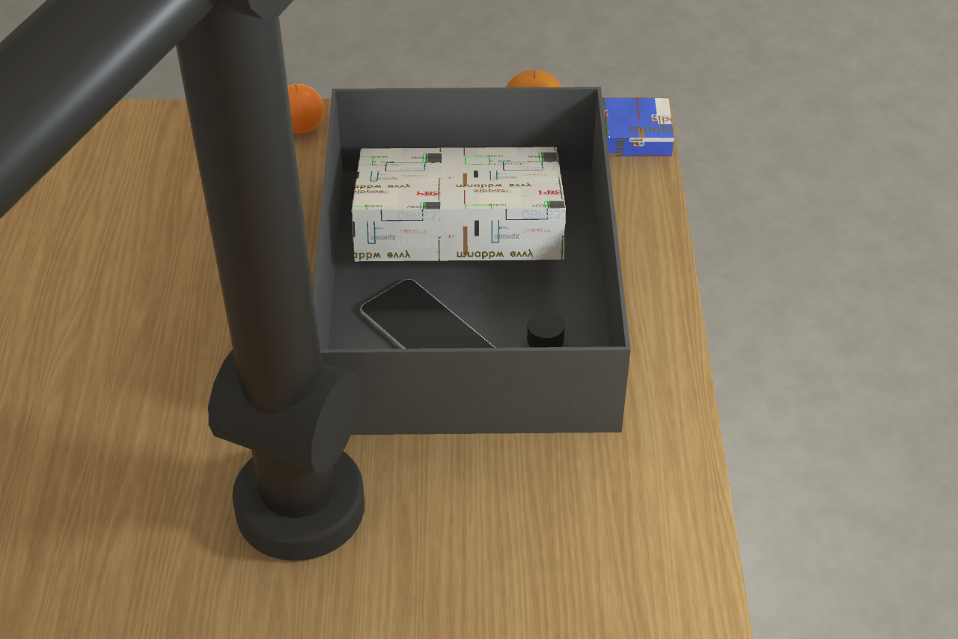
More than 3m between the camera and the box near (458, 204)? Return a boolean. false
What's the length of the vector from the phone near (418, 319) to the box near (458, 204) (meters)? 0.13m
depth of the spot at (190, 372)
I need it in meters. 1.51m
Which sits closer to the camera, the spot at (325, 94) or the spot at (685, 434), in this frame? the spot at (685, 434)
What is the distance between the camera and the phone near (418, 319) (meters)? 1.55m
